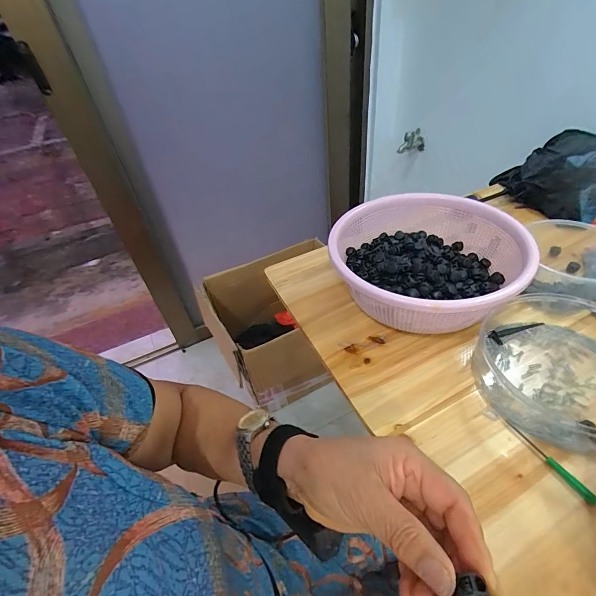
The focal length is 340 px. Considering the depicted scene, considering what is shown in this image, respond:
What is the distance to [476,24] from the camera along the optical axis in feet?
2.916

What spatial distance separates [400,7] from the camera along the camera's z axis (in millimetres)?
1033

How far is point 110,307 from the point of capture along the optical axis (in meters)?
1.994

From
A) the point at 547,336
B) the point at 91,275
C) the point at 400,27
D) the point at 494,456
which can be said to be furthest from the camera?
the point at 91,275

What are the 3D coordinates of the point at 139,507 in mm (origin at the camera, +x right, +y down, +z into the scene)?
(-102, 136, 220)

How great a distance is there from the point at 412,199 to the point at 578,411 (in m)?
0.382

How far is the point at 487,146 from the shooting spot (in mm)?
1195

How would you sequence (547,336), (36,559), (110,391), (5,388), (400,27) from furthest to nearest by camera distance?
(400,27) > (547,336) > (110,391) > (5,388) > (36,559)

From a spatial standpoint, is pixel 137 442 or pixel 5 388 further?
pixel 137 442

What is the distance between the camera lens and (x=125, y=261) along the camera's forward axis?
2.139 meters

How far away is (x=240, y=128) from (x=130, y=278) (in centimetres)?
154.7

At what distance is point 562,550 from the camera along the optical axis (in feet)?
0.941

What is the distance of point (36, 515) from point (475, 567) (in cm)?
22.4

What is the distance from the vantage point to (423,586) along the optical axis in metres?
0.176

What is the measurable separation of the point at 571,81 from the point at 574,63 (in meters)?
0.058

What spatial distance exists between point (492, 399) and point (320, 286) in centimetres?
31.2

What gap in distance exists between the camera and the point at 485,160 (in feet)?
4.083

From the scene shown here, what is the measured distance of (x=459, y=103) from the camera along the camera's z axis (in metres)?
1.046

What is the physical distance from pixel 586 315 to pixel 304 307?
419 mm

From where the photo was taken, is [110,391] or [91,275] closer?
[110,391]

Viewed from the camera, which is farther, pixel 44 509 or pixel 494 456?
pixel 494 456

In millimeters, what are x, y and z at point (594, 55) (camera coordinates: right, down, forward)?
(851, -692, 957)

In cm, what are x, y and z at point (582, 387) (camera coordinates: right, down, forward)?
(34.1, 10.8, 39.0)
